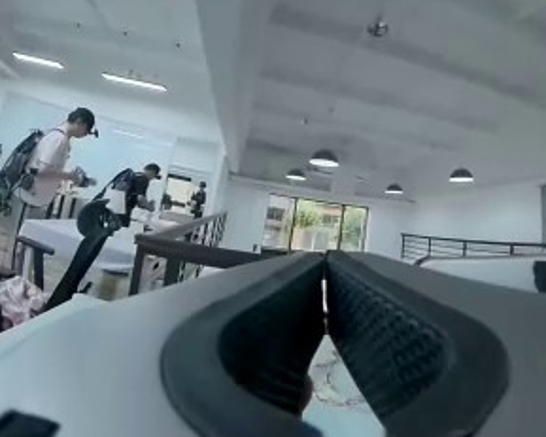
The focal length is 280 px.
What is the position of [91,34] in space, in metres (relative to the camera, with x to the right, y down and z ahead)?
(-3.612, -3.111, 4.308)

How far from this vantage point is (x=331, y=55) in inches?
148.45

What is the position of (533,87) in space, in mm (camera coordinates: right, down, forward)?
(4512, -1943, 3319)

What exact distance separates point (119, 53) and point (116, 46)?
314 mm

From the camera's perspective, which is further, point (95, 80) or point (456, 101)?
point (95, 80)

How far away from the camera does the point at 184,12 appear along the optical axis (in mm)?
3353

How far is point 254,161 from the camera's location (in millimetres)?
7262

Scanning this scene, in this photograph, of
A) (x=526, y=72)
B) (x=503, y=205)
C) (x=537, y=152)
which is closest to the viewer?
(x=526, y=72)

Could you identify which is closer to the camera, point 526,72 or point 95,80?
point 526,72

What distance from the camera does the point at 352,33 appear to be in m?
3.147

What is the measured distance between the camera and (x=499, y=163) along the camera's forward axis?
16.367 feet

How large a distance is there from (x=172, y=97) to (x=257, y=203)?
3.180 m

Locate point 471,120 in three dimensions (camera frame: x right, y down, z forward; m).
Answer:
(4.361, -1.931, 5.069)

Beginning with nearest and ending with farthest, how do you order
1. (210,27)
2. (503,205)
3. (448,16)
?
(210,27)
(448,16)
(503,205)

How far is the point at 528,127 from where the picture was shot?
14.039ft

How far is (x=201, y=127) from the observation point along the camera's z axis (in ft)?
18.656

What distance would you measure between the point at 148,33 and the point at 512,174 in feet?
25.121

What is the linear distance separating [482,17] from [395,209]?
5.467 meters

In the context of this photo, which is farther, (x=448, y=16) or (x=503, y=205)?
(x=503, y=205)

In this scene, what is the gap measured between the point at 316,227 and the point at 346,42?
15.291 ft

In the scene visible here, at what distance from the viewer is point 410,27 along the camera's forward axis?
2758mm

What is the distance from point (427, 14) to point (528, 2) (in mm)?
1214

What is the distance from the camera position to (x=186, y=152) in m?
5.957
